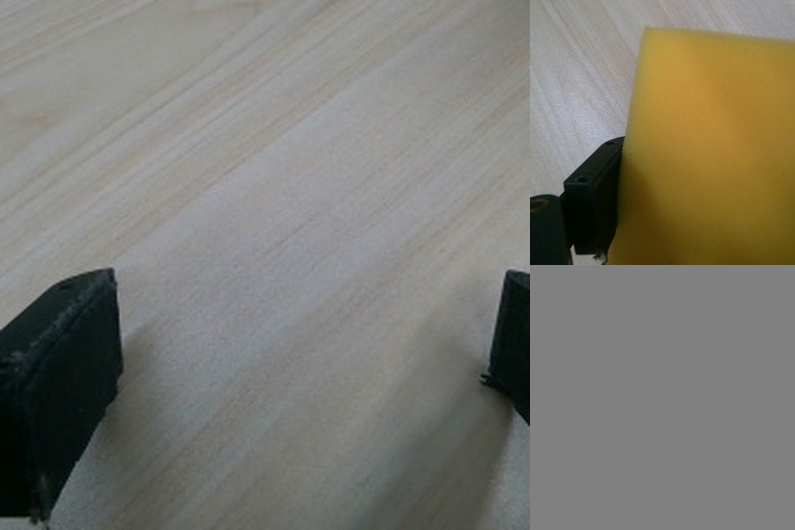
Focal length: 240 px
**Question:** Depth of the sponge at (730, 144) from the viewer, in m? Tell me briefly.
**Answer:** Roughly 0.076 metres.

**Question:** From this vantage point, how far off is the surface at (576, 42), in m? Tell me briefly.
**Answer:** About 0.130 metres.

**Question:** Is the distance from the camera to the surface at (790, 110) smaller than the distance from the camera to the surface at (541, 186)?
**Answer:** yes

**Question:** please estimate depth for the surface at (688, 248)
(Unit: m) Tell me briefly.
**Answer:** I'd estimate 0.078 metres.

